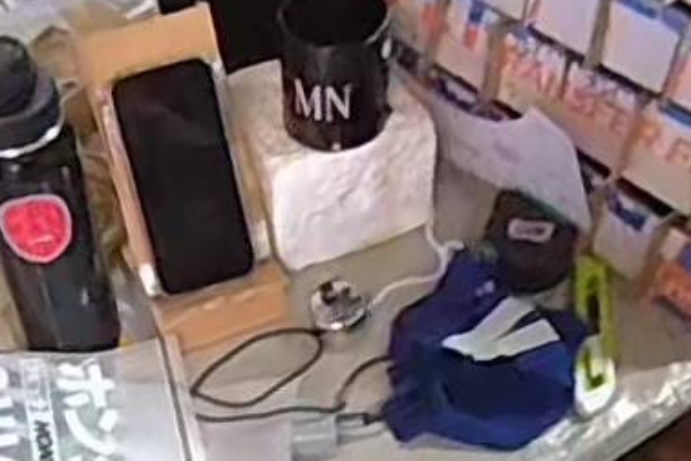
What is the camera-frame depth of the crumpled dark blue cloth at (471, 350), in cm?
85.7
